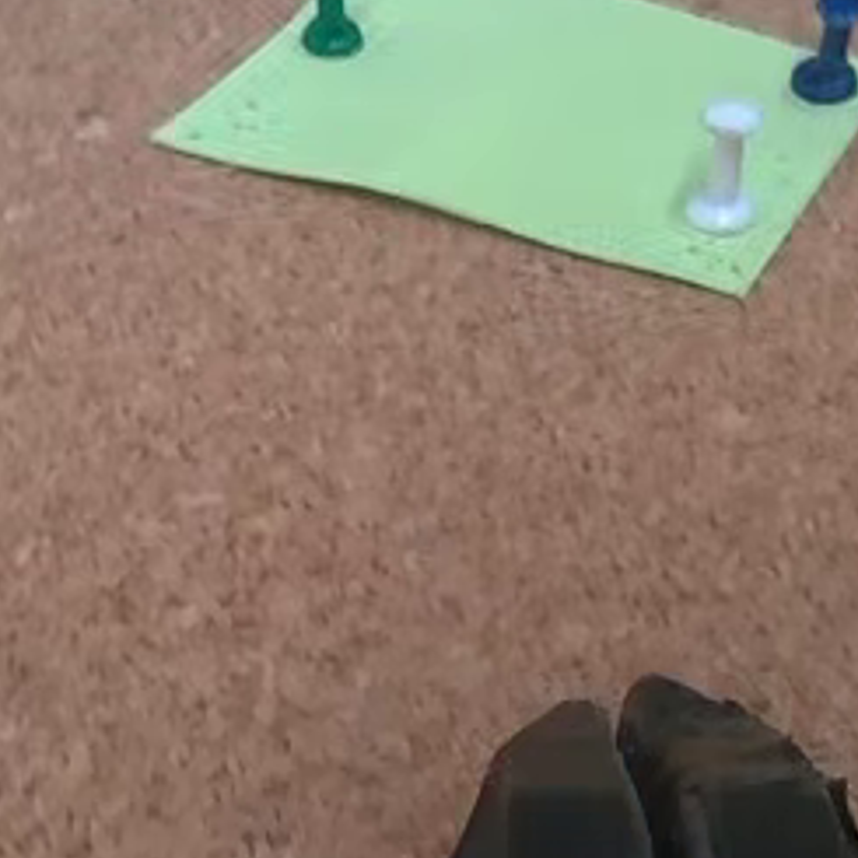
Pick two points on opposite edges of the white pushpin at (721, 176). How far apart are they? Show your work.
Physical size ≈ 1.4 cm
Edge pixels: (718, 233), (727, 104)
Apparent size = √((727 - 718)² + (233 - 104)²) = 129 px
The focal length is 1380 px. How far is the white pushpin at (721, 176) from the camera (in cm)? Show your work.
Depth = focal length · physical size / apparent size = 1380 · 1.4 / 129 = 15.0 cm
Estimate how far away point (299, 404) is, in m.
0.131
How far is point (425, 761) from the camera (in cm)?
10.7
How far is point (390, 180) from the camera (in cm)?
15.2
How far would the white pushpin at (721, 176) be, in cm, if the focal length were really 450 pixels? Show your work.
Depth = focal length · physical size / apparent size = 450 · 1.4 / 129 = 4.9 cm
